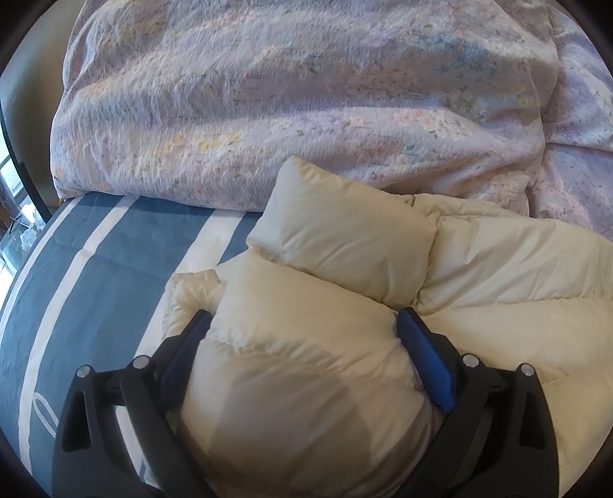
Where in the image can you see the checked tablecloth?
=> I can't tell, because I don't see any checked tablecloth.
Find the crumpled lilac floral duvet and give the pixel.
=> (287, 95)
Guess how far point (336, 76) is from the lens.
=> 11.6 centimeters
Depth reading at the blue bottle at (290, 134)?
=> I don't see any blue bottle in this image.
